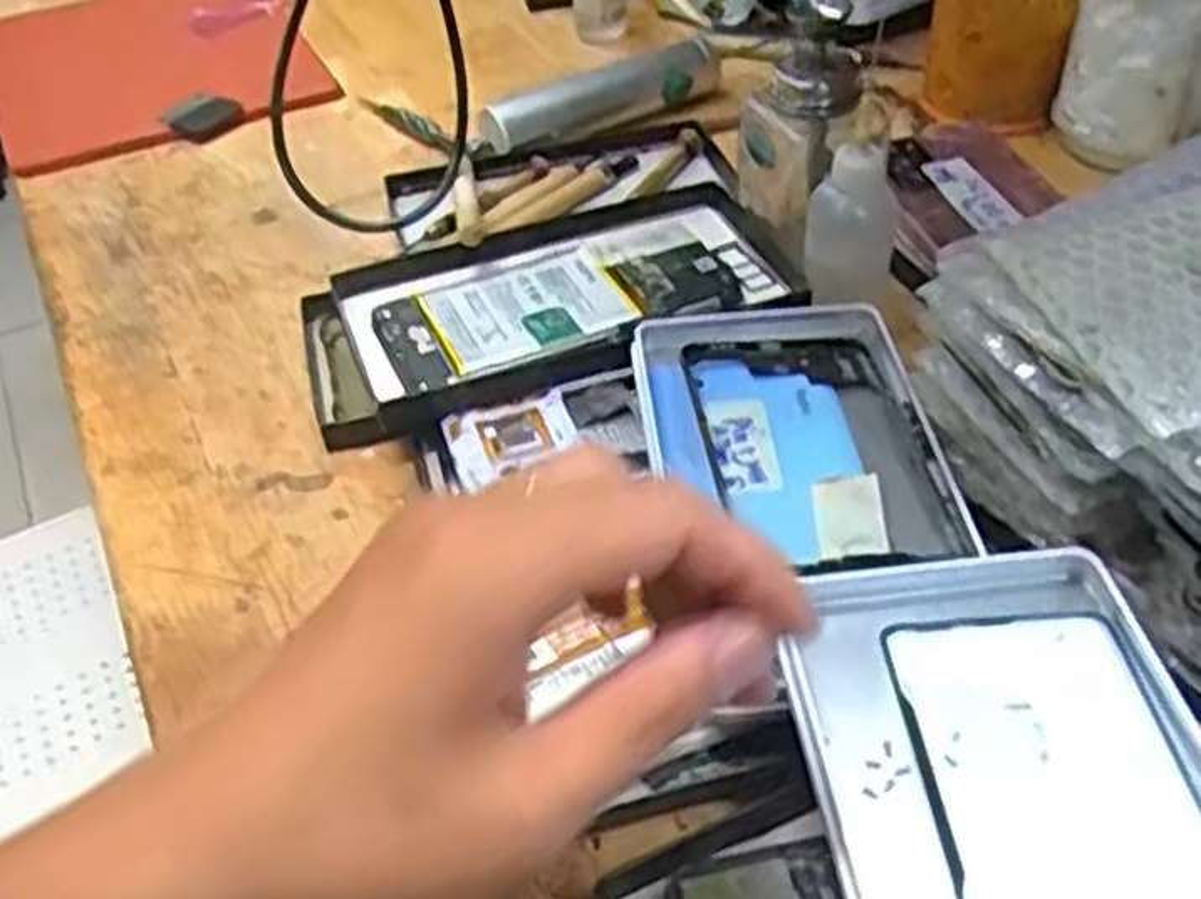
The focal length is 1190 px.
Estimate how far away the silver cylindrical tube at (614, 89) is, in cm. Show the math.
Endpoints: (479, 137), (720, 61)
Physical size ≈ 14.2 cm
Size in the image = √((720 − 479)² + (137 − 61)²) = 253 px
Depth = focal length × physical size ÷ size in the image = 1190 × 14.2 ÷ 253 = 66.8 cm
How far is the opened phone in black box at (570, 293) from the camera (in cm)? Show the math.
Endpoints: (355, 364), (763, 232)
Physical size ≈ 19.0 cm
Size in the image = √((763 − 355)² + (364 − 232)²) = 429 px
Depth = focal length × physical size ÷ size in the image = 1190 × 19.0 ÷ 429 = 52.7 cm
